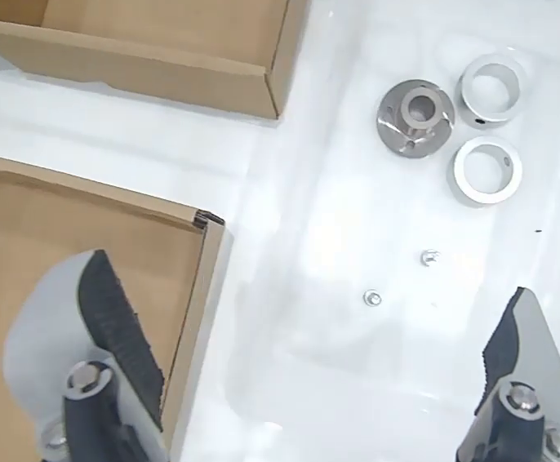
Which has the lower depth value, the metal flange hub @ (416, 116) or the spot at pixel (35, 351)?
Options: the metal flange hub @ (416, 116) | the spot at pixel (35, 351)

the spot at pixel (35, 351)

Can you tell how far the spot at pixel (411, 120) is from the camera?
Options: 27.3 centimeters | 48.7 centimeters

27.3 centimeters

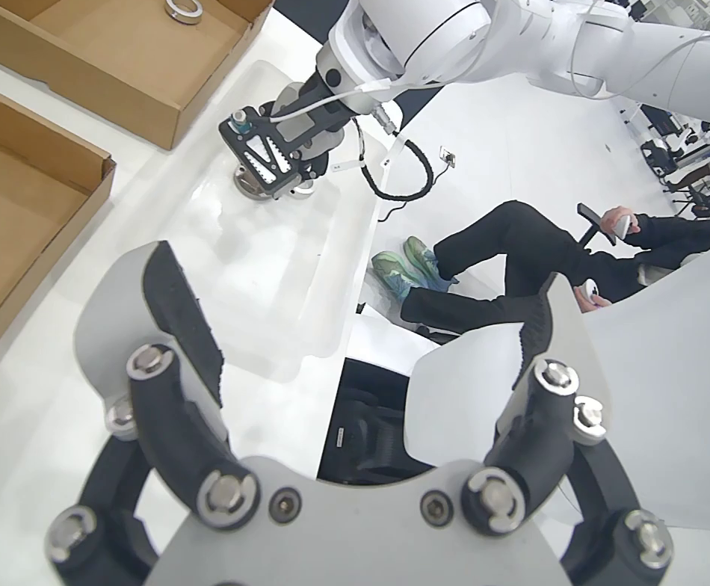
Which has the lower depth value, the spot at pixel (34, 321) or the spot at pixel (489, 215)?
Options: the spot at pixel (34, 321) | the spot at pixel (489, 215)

the spot at pixel (34, 321)

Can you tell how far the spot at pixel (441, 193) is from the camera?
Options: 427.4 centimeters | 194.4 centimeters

194.4 centimeters

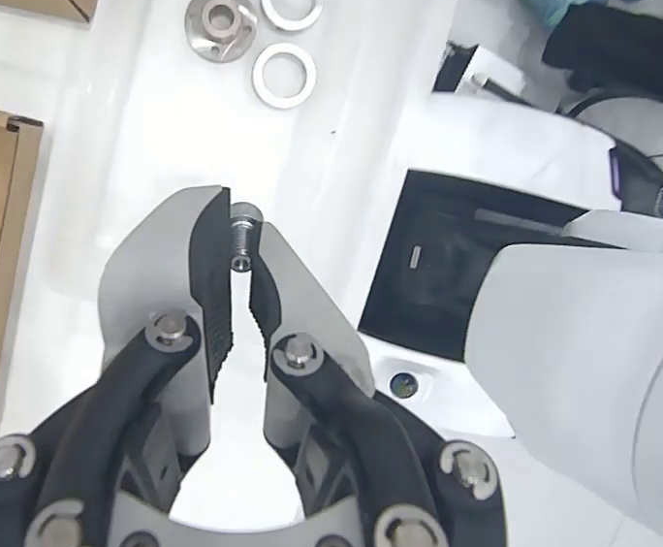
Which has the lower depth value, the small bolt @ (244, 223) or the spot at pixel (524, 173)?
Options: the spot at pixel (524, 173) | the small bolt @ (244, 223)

the small bolt @ (244, 223)

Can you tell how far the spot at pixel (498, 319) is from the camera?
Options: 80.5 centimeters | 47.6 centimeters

47.6 centimeters

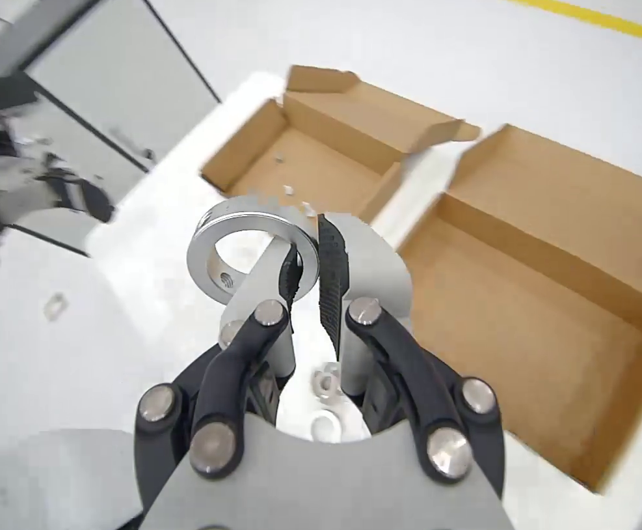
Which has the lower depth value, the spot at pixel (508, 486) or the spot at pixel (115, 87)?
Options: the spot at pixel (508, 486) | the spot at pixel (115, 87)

the spot at pixel (508, 486)

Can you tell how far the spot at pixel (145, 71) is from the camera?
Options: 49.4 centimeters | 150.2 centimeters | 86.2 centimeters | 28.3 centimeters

86.2 centimeters

